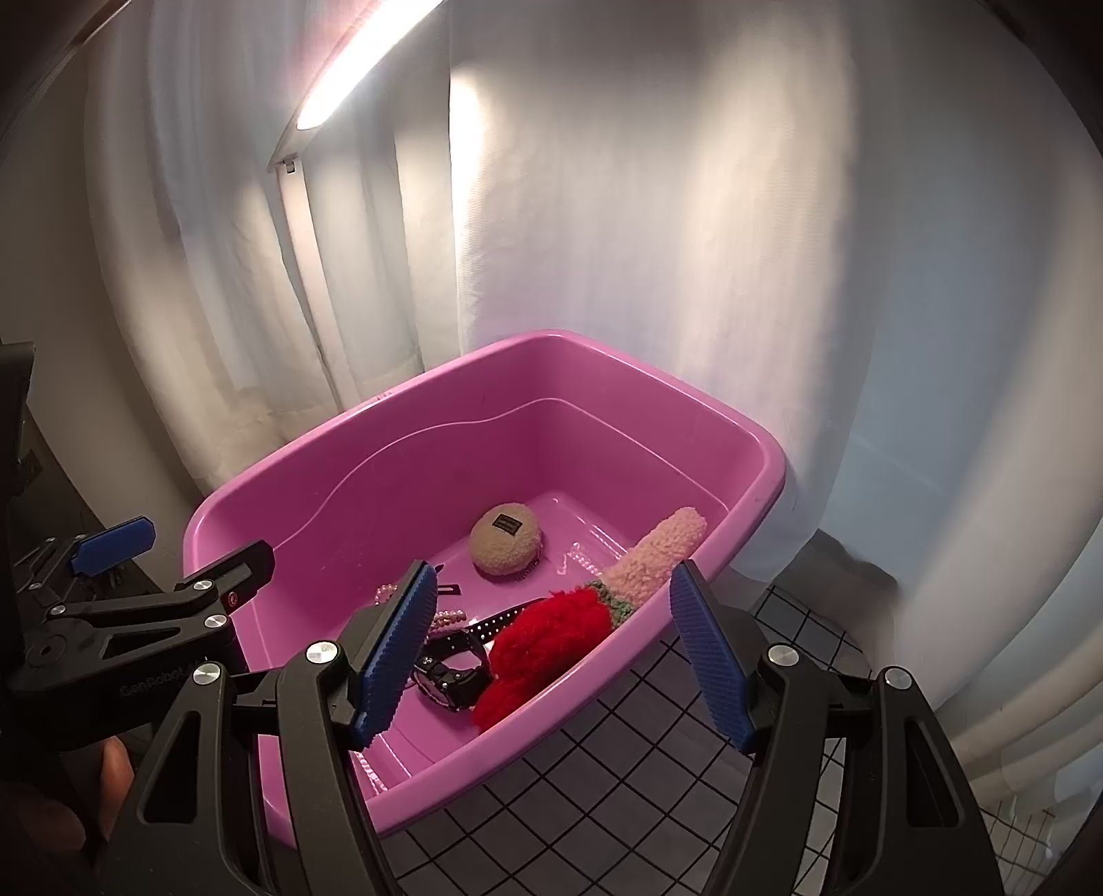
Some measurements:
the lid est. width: Not found
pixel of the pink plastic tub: (483,469)
